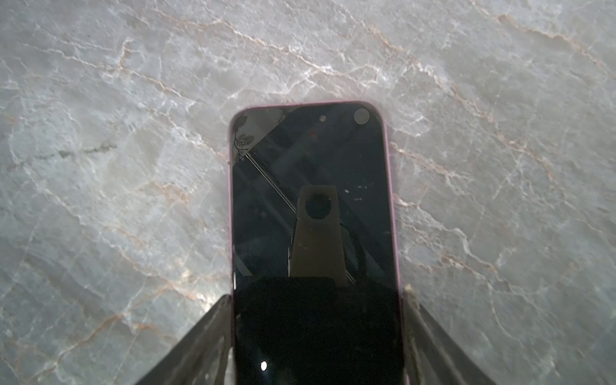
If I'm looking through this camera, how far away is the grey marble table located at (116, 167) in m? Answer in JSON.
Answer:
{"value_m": 0.107}
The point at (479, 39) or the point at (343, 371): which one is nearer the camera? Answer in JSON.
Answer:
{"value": "point at (343, 371)"}
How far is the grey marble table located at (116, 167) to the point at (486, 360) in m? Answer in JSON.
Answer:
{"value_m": 0.192}
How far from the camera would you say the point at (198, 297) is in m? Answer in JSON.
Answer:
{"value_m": 0.099}
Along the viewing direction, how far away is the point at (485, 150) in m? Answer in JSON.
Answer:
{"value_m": 0.108}
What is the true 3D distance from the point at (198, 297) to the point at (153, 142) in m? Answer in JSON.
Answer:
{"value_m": 0.074}
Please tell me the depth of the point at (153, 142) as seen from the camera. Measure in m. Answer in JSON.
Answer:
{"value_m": 0.108}
